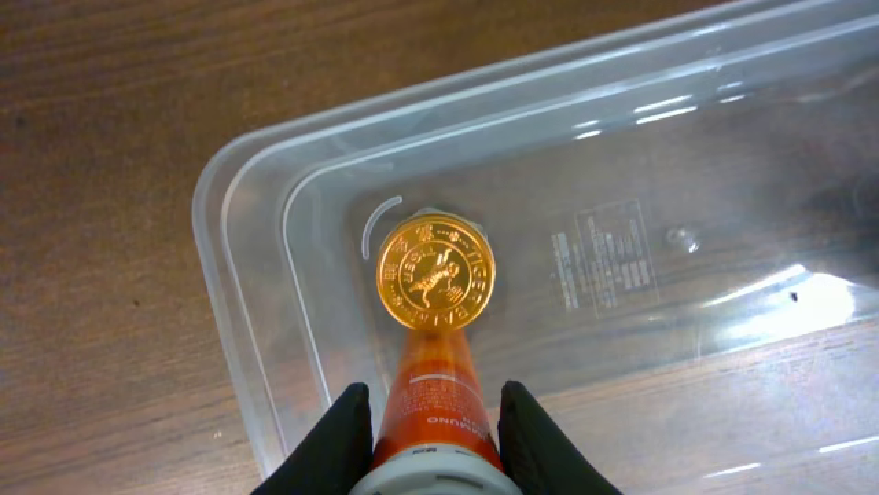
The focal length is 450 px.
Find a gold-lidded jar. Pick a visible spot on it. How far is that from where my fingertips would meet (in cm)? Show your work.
Where the fingertips would meet: at (436, 406), depth ≈ 9.5 cm
Gold-lidded jar: at (434, 274), depth ≈ 14.2 cm
Ahead = object depth − fingertip depth = 14.2 − 9.5 = 4.7 cm
Right of the fingertips ≈ -0.1 cm
Down from the fingertips ≈ -2.6 cm
Straight-line distance = √(ahead² + right² + down²) = √(4.7² + (-0.1)² + (-2.6)²) = 5.4 cm
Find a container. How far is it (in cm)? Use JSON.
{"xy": [654, 153], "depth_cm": 19.7}
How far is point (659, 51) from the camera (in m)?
0.194
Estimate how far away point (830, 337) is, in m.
0.203
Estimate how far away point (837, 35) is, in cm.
19.4
